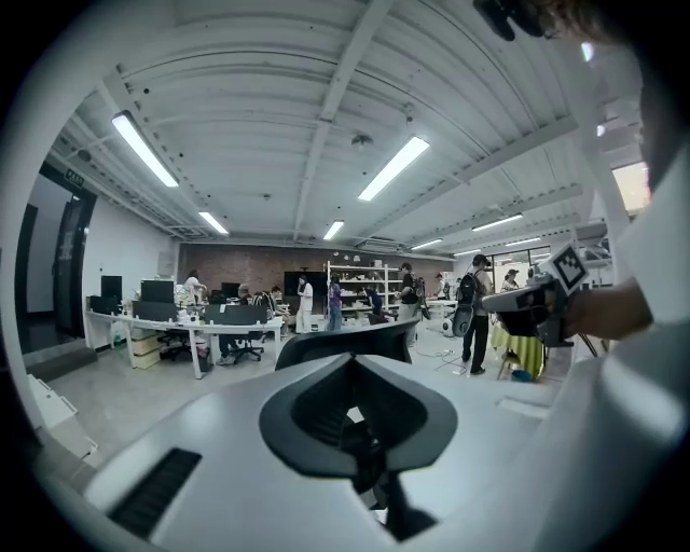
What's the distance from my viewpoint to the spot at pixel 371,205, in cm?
318.5 cm
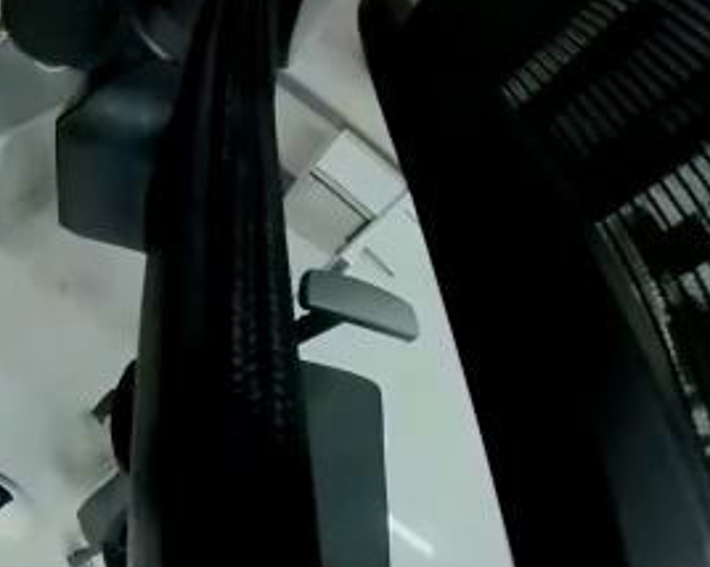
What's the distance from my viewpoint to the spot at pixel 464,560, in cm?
131.4 cm
